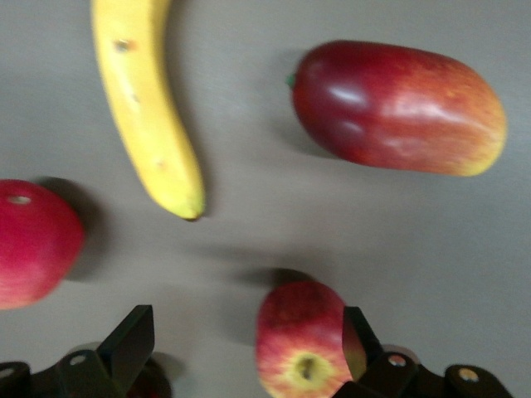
In the wrist camera image, pointing straight at the round red-pink fruit located at <34, 245> requires the gripper to move up.
The end effector reaches the apple located at <303, 341> with its fingertips after moving 1.2 inches to the right, 0.7 inches down and 0.6 inches forward.
Looking down the gripper's axis, the fingertips are behind the round red-pink fruit located at <34, 245> by 0.9 inches.
Compared with the fingertips, the round red-pink fruit located at <34, 245> sits off to the side by 4.9 inches to the left.
